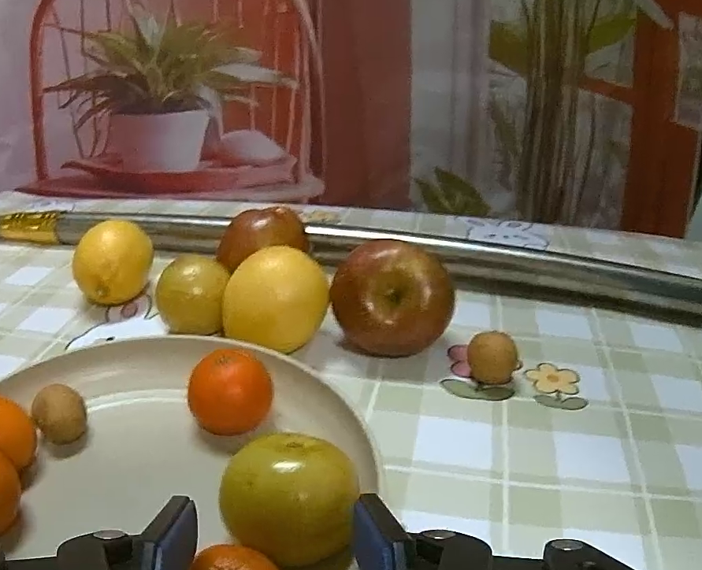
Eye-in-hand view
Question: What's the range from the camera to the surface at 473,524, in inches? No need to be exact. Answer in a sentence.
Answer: The camera is separated from the surface at 473,524 by 9 inches.

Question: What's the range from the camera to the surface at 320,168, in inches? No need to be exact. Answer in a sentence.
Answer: The camera is separated from the surface at 320,168 by 31 inches.

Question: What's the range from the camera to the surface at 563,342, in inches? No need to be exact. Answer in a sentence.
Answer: The camera is separated from the surface at 563,342 by 14 inches.

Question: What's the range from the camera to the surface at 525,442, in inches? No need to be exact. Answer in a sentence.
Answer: The camera is separated from the surface at 525,442 by 11 inches.

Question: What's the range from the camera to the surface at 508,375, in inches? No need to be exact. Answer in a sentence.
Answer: The camera is separated from the surface at 508,375 by 12 inches.

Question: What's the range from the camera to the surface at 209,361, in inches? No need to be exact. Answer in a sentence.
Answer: The camera is separated from the surface at 209,361 by 10 inches.

